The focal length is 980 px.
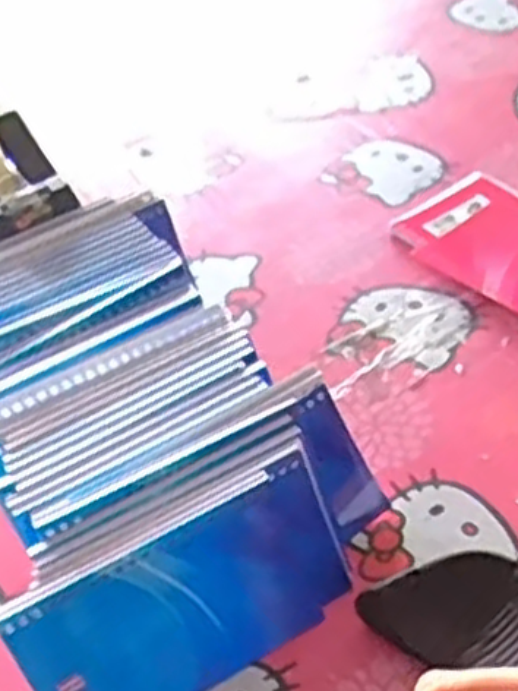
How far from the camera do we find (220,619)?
1.419 ft

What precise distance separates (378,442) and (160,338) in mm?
130

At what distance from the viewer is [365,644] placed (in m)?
0.437

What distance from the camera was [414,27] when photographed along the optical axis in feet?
2.791

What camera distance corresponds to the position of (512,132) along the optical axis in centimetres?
73.8

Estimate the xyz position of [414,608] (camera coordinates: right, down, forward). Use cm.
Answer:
(7.0, 11.8, 42.6)

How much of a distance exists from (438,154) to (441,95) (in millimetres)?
81

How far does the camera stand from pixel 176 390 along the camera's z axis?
48.0 cm

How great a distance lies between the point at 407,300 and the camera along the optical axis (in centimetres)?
60.9

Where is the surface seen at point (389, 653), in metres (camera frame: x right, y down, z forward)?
(0.060, 0.141, 0.431)

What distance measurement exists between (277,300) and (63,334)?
0.541 ft

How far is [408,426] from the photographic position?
1.751ft

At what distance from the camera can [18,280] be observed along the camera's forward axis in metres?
0.556

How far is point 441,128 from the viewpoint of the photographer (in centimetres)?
74.2

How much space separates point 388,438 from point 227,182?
0.907 ft

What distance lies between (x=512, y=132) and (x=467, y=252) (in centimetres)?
15.9

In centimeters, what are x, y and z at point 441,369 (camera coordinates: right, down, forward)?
(10.5, 1.5, 56.4)

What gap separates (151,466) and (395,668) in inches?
5.67
